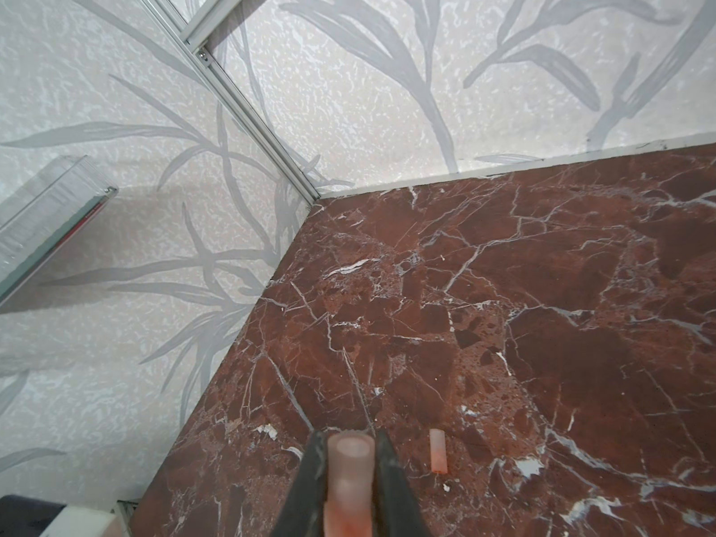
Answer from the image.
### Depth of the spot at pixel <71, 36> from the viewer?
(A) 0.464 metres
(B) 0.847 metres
(A)

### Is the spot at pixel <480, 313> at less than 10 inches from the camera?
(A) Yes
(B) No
(B)

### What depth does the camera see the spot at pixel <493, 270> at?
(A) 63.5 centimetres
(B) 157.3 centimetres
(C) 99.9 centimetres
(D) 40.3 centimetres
(D)

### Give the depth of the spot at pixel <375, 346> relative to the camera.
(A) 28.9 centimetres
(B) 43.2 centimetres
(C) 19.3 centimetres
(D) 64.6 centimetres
(B)

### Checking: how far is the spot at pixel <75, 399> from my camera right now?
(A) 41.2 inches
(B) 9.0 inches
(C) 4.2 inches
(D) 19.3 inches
(D)

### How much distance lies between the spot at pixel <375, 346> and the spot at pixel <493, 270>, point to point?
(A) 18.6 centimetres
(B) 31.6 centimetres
(A)

